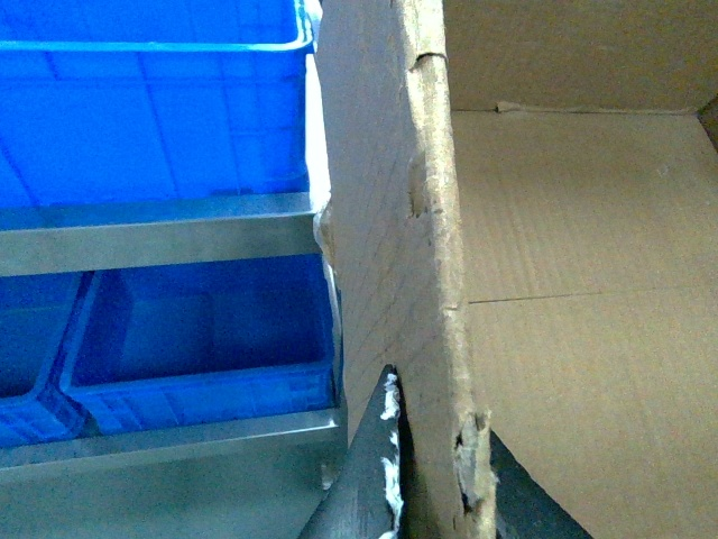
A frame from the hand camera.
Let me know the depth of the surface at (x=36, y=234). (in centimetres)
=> 43.9 cm
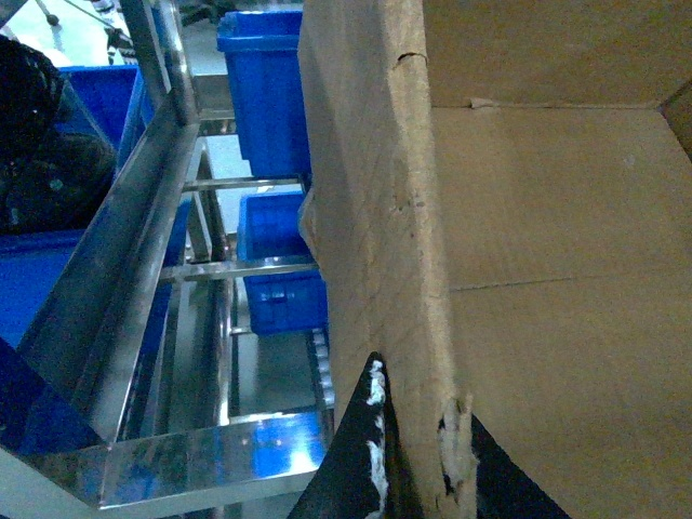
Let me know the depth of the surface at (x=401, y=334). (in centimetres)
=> 8.3 cm
